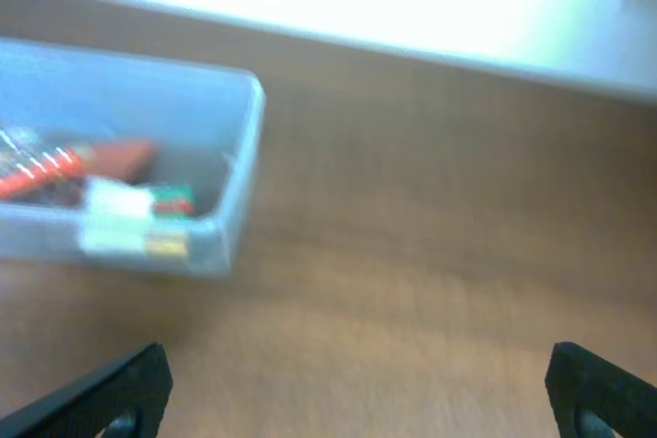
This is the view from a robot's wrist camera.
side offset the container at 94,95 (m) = left by 0.27
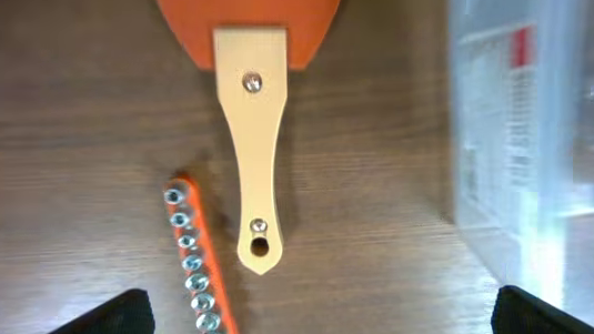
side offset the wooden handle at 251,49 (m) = left by 0.03
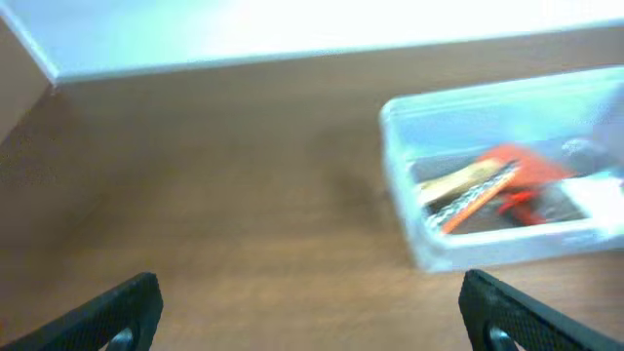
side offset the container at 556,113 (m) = right by 0.31
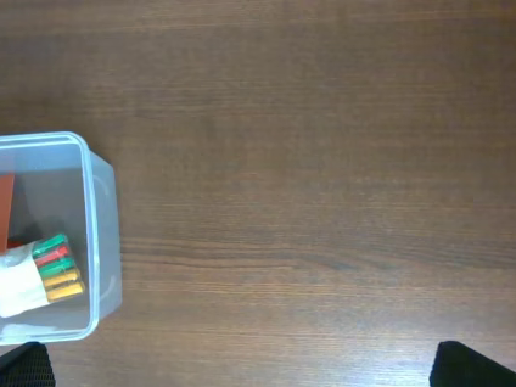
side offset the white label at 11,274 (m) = left by 0.23
